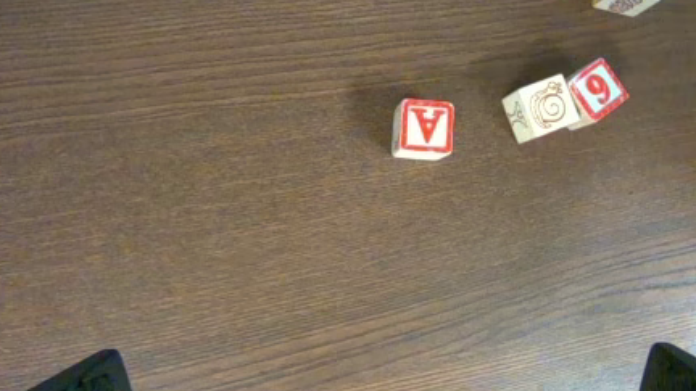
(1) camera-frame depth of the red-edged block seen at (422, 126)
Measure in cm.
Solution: 29.4 centimeters.
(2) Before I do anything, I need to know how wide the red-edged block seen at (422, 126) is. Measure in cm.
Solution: 3.3 centimeters.
